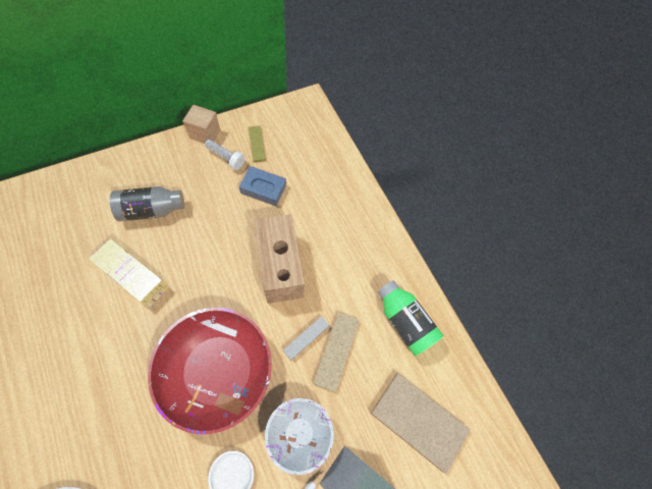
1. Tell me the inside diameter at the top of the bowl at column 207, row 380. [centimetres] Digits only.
14.6
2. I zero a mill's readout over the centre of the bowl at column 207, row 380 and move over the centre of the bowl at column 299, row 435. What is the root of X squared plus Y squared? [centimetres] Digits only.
13.9
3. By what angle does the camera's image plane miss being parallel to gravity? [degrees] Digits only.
67
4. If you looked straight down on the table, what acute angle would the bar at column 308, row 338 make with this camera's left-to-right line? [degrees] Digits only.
42
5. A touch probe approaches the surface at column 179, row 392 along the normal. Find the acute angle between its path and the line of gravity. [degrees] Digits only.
35
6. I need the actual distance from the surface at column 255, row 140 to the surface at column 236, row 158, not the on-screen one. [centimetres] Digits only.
6.5
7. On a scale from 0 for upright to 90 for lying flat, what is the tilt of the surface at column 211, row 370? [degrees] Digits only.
90
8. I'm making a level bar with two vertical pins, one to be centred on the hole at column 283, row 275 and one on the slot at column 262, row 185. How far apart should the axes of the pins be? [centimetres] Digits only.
17.2
